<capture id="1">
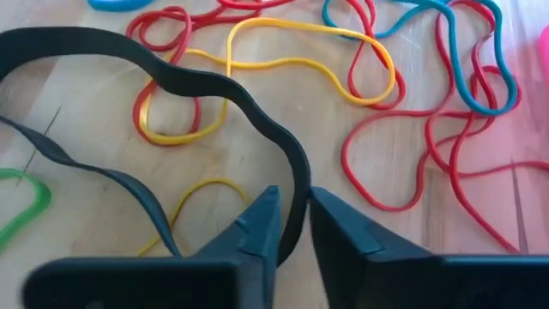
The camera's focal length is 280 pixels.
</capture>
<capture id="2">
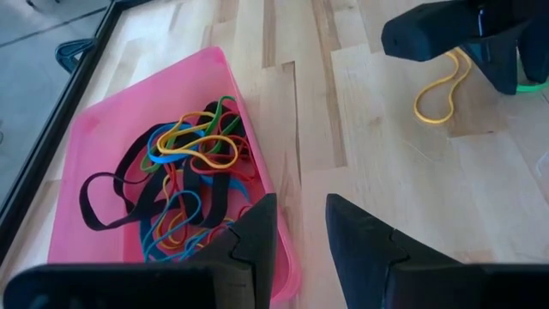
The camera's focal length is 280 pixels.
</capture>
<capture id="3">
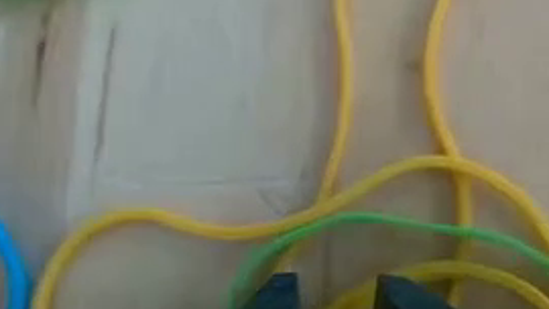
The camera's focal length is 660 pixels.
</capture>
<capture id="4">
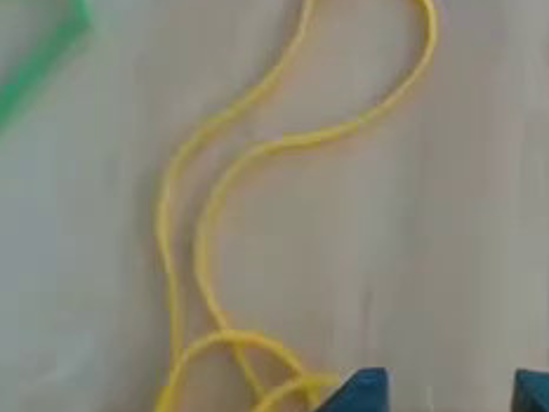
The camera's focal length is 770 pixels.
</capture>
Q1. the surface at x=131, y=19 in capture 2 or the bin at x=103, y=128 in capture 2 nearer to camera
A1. bin at x=103, y=128 in capture 2

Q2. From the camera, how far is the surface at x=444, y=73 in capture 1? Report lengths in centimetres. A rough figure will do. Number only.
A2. 15

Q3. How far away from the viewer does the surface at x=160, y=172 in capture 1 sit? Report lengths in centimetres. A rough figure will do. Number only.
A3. 12

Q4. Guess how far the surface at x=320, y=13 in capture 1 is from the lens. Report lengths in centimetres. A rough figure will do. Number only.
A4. 15

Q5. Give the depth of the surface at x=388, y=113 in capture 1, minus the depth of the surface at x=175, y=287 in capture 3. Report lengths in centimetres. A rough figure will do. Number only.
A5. 2

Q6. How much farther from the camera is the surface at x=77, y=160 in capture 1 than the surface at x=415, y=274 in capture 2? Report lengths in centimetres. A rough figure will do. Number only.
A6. 7

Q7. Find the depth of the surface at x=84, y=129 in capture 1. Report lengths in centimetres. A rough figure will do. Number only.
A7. 12

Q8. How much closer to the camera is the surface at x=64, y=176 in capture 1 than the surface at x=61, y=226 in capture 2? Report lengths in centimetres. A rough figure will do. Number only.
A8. 12

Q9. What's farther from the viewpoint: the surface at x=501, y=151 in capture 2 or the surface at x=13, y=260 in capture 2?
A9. surface at x=13, y=260 in capture 2

